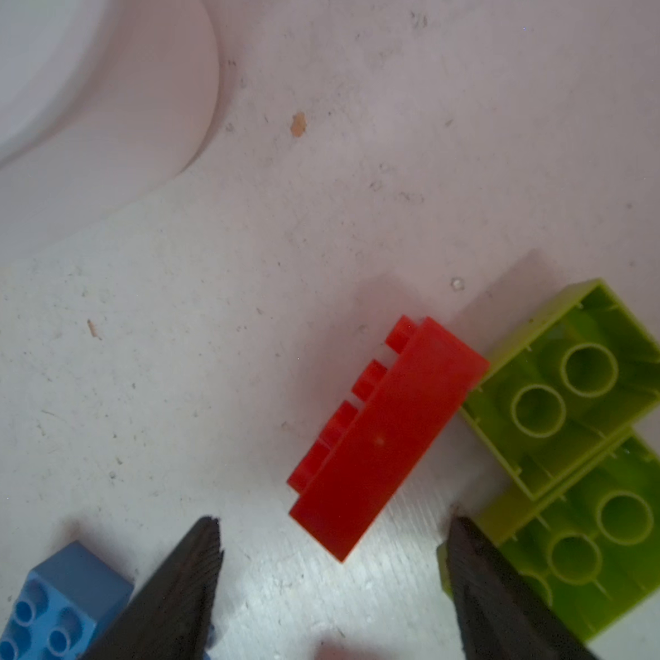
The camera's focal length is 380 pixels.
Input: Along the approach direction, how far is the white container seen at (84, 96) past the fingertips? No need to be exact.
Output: 33 millimetres
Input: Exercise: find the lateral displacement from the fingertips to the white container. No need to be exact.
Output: left 52 millimetres
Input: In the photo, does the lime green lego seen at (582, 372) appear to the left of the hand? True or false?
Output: false
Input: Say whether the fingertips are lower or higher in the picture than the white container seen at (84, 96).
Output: lower
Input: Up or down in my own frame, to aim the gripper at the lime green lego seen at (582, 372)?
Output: up
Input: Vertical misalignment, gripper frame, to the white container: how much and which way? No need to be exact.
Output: up 92 millimetres
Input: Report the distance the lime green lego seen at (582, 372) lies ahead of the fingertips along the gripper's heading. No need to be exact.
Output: 26 millimetres
